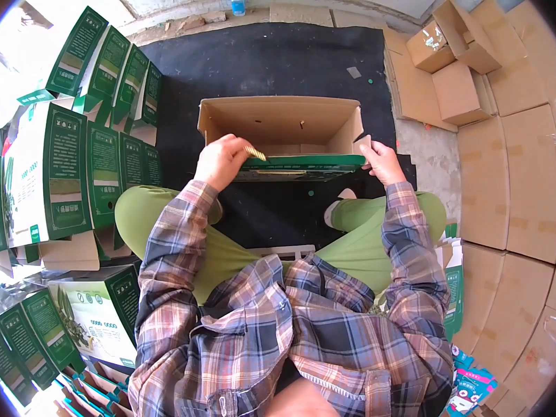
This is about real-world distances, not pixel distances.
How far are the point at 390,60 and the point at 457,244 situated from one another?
86.8 cm

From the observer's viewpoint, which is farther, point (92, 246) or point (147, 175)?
point (147, 175)

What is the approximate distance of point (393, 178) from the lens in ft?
1.167

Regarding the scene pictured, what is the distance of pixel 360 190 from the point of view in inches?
29.83

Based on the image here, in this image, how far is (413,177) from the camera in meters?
0.773

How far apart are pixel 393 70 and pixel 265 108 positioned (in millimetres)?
672

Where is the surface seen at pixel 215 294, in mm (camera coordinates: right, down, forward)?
(-124, 172, 388)

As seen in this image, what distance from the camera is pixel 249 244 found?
0.765m

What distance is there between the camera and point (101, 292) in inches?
12.78

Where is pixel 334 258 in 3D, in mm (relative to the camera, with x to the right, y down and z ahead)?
(123, 109, 443)

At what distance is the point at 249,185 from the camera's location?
0.750 m

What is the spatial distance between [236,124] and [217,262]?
0.335 metres

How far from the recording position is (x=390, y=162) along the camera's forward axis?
0.360 meters

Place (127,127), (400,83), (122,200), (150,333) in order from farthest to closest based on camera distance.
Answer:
(400,83) → (127,127) → (122,200) → (150,333)

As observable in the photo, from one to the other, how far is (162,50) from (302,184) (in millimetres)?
926

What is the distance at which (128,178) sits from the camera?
19.71 inches

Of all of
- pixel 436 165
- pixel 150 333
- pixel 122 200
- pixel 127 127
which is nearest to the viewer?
pixel 150 333

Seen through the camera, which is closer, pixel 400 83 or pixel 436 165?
pixel 400 83

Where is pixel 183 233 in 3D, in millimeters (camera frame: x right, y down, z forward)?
(-150, 40, 315)

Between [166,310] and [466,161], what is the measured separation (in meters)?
1.246

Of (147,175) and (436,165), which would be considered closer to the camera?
(147,175)

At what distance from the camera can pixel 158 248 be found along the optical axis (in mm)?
295

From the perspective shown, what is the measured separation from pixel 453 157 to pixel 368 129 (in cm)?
51.4
